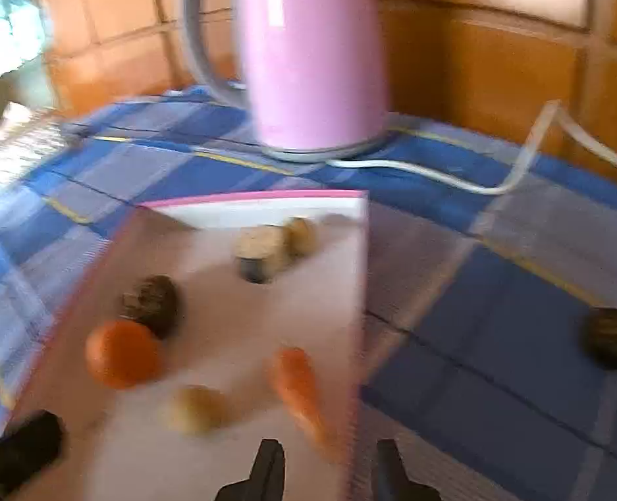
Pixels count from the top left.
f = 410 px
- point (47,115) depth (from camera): 0.56 m
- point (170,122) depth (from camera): 0.61 m
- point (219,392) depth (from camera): 0.20 m
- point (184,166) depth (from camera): 0.45 m
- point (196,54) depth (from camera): 0.36 m
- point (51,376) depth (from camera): 0.20 m
